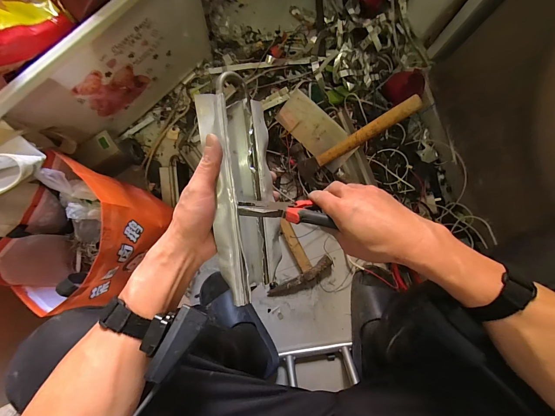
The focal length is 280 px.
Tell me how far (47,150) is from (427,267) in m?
0.647

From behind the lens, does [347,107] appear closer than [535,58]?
No

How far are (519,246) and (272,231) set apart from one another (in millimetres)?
309

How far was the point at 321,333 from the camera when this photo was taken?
27.54 inches

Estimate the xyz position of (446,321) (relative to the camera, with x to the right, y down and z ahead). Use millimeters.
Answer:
(170, 114, 276)

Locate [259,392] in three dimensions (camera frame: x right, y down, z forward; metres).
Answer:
(-0.024, 0.242, 0.361)

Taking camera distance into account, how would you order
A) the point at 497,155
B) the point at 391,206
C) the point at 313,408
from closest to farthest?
1. the point at 391,206
2. the point at 313,408
3. the point at 497,155

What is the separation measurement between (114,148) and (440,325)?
751 mm

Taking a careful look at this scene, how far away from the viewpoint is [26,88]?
0.454 metres

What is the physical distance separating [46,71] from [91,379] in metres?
0.486

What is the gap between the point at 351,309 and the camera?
71.1cm

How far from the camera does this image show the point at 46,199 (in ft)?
1.755

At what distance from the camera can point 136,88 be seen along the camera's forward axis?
2.170 feet

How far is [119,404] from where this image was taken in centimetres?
25.1

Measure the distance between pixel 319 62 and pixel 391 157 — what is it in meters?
0.317

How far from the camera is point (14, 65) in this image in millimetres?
458

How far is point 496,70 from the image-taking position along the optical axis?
51.5 cm

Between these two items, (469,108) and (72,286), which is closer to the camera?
(72,286)

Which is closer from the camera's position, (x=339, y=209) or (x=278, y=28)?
(x=339, y=209)

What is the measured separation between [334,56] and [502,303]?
2.171ft

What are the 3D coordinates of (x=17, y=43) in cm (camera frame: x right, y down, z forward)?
(-42.3, -26.7, 44.8)

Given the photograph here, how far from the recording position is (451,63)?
635mm

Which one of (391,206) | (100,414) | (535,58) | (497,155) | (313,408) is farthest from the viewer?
(497,155)
